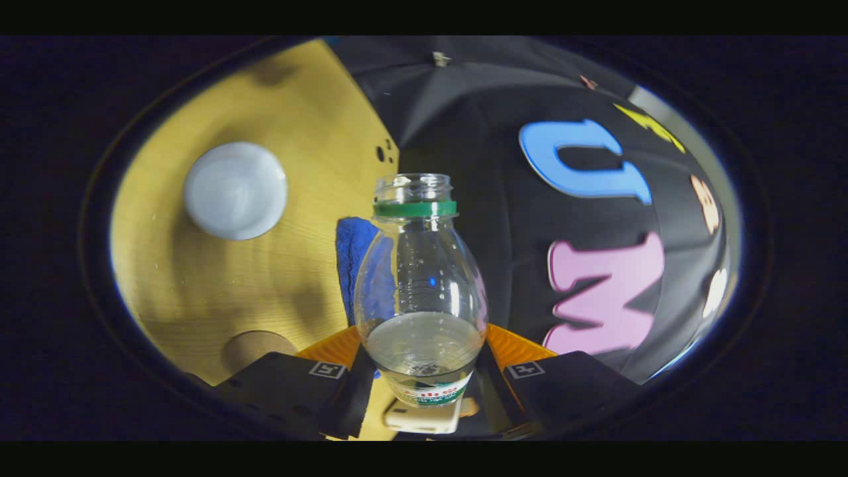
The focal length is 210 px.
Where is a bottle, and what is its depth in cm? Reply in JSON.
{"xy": [419, 292], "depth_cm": 8.4}
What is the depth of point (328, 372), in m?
0.068
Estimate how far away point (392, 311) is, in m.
0.085
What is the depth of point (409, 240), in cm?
8.5
